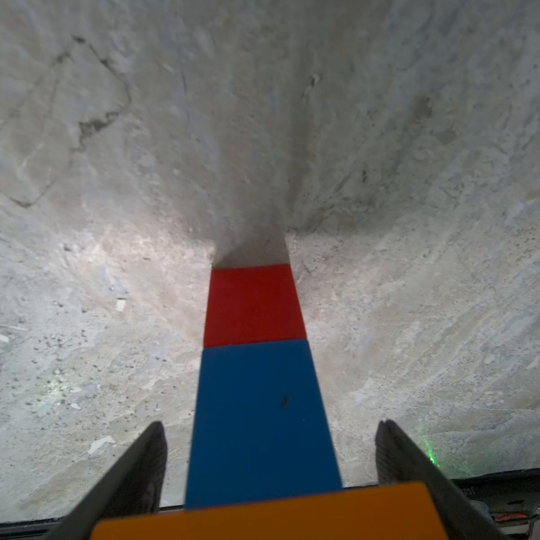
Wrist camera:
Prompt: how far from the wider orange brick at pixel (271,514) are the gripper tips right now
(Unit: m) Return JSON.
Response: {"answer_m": 0.041}

